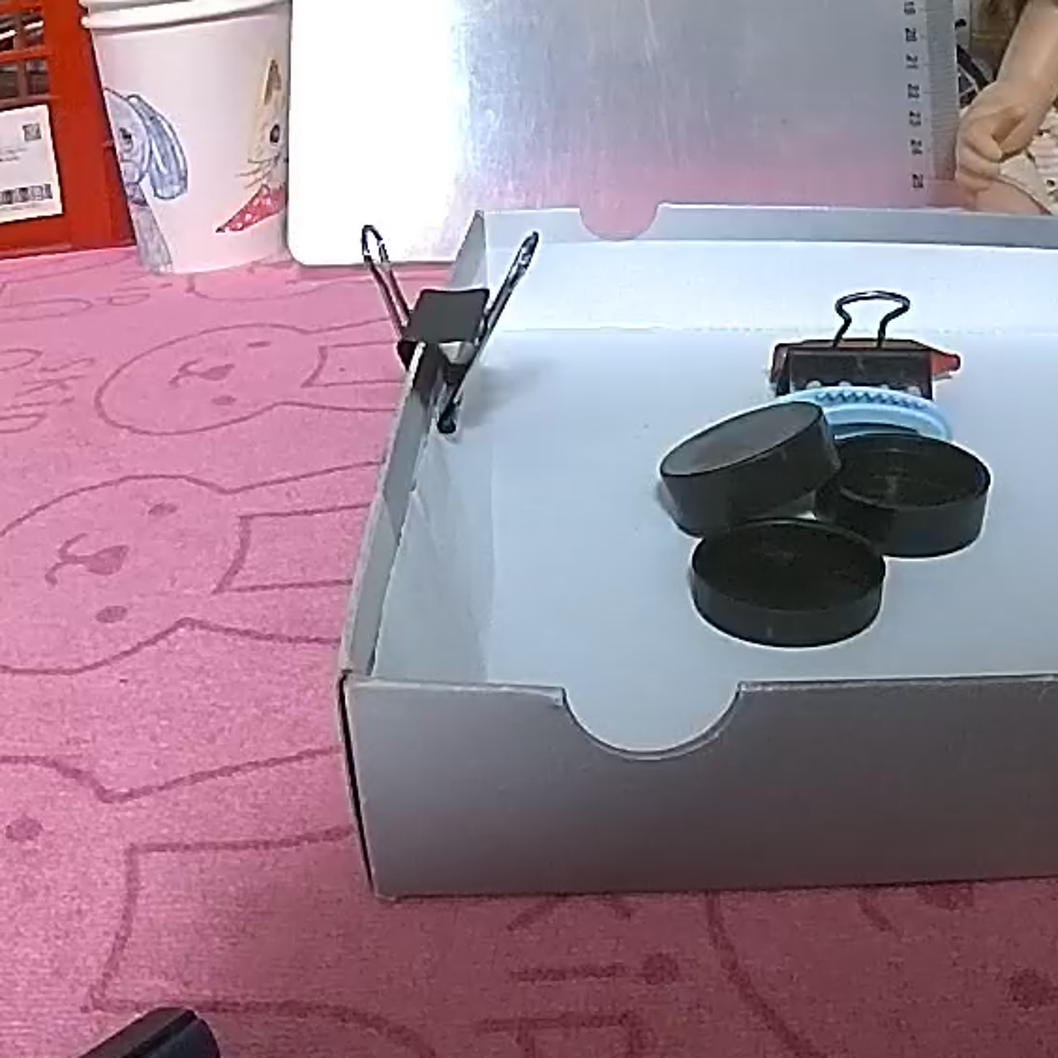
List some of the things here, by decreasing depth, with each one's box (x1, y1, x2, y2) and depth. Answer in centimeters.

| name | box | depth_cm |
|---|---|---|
| black binder clip | [769, 289, 960, 398] | 30.8 |
| black binder clip | [360, 223, 538, 435] | 27.4 |
| black round cap | [816, 433, 990, 557] | 26.3 |
| black round cap | [660, 400, 837, 535] | 25.3 |
| black round cap | [690, 520, 885, 647] | 23.9 |

